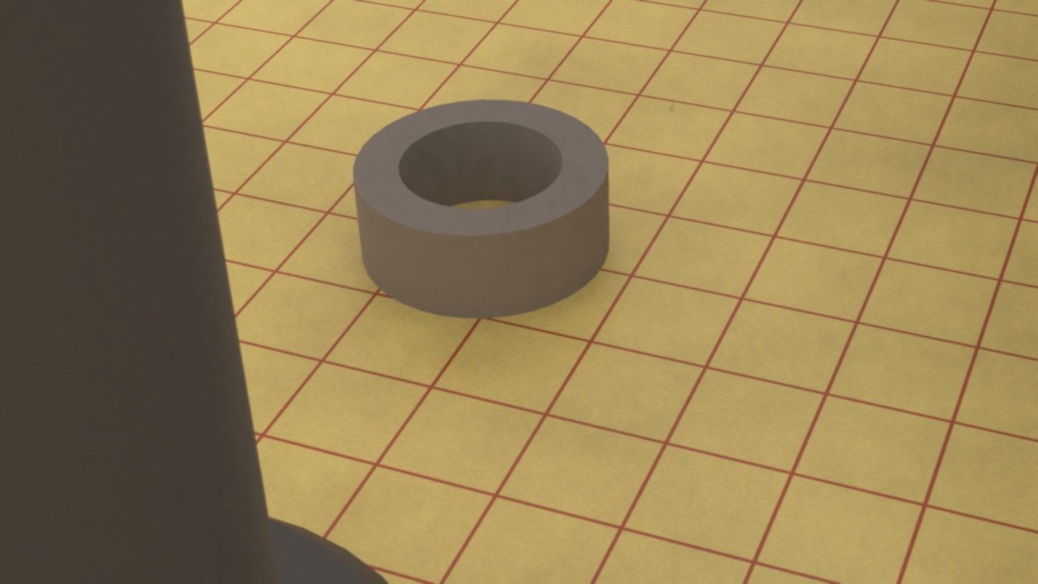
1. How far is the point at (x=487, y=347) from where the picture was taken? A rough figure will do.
13 in
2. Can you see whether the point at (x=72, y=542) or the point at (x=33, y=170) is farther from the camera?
the point at (x=72, y=542)
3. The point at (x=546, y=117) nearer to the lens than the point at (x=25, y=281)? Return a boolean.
false
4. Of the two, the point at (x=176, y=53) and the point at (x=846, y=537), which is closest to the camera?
the point at (x=176, y=53)
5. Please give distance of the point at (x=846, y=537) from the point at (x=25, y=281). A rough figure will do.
7 in
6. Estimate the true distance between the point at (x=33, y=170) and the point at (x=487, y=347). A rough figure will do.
7 in
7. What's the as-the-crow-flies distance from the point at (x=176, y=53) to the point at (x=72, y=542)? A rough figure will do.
2 in
